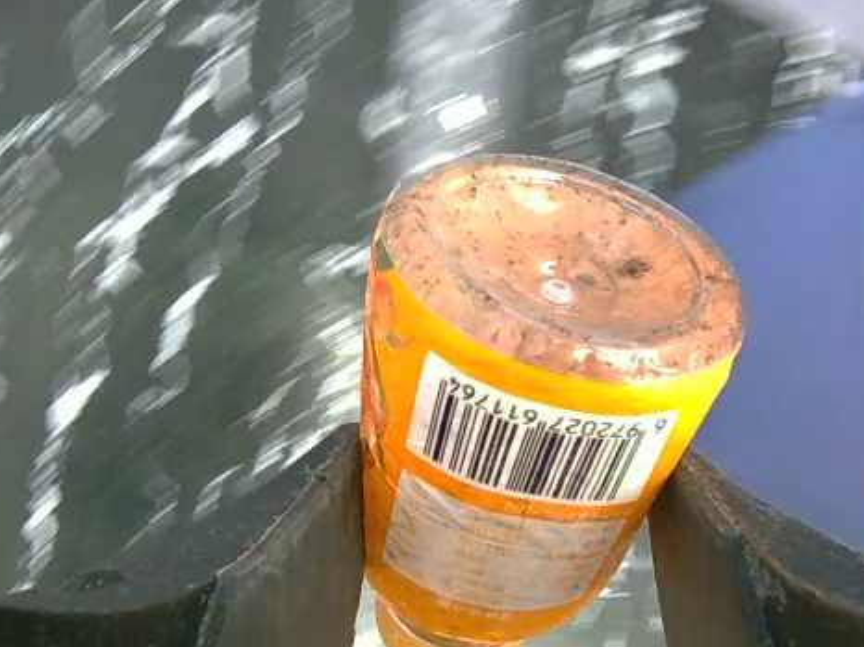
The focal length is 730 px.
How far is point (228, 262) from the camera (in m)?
0.399
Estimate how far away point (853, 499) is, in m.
0.261
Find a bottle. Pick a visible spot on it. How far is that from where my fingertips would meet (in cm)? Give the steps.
Where the fingertips would meet: pixel (511, 445), depth ≈ 14.9 cm
Bottle: pixel (557, 321), depth ≈ 9.4 cm
Ahead = object depth - fingertip depth = 9.4 - 14.9 = -5.5 cm
Right of the fingertips ≈ 0.7 cm
Down from the fingertips ≈ -2.3 cm
Straight-line distance = √(ahead² + right² + down²) = √((-5.5)² + 0.7² + (-2.3)²) = 6.0 cm
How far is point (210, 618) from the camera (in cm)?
6.7
